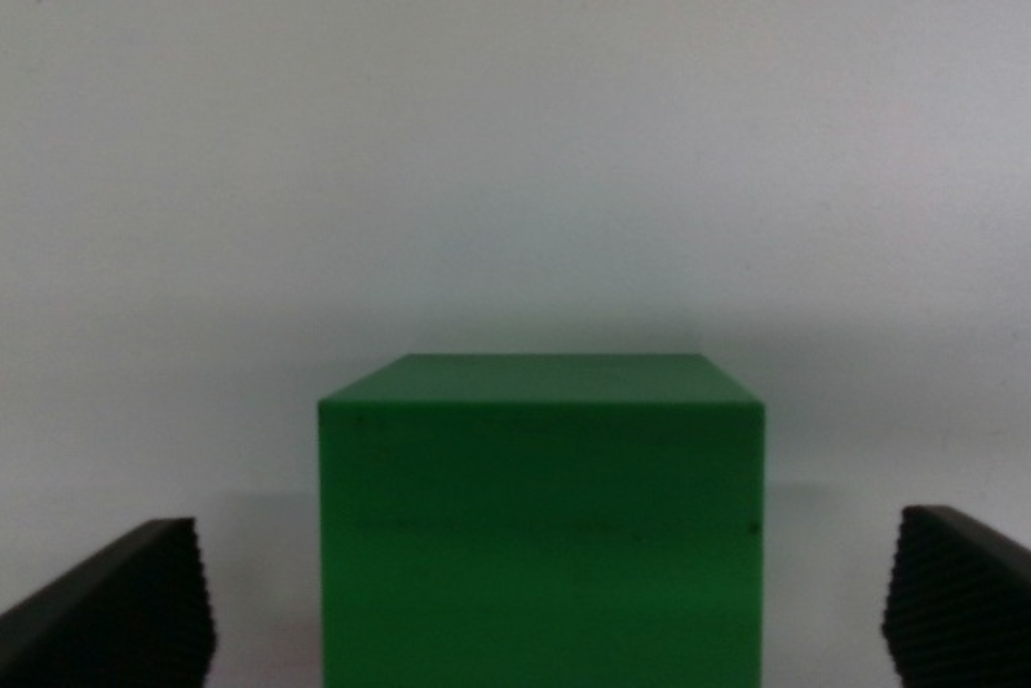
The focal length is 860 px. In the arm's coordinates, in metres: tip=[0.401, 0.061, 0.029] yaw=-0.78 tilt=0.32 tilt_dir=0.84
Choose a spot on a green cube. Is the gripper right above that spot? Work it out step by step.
Green cube: pixel (541, 516)
Going straight down, the gripper lands at: (562, 581)
Gap right in the picture ≈ -0.003 m
Gap up in the picture ≈ 0.013 m
Picture right, in the arm's axes = (cos(yaw), sin(yaw)) = (cos(-0.78), sin(-0.78)) = (0.711, -0.703)
Picture up, in the arm's axes = (-sin(yaw), cos(yaw)) = (0.703, 0.711)
Move = gap right · picture right + gap up · picture up = -0.003 · (0.711, -0.703) + 0.013 · (0.703, 0.711) = (0.007, 0.011) m
Target = tip + move = (0.401, 0.061) + (0.007, 0.011) = (0.408, 0.072) m
Length of the move = √(0.007² + 0.011²) = 0.013 m
Lined up (within 0.02 m)? 0.013 < 0.02, so yes
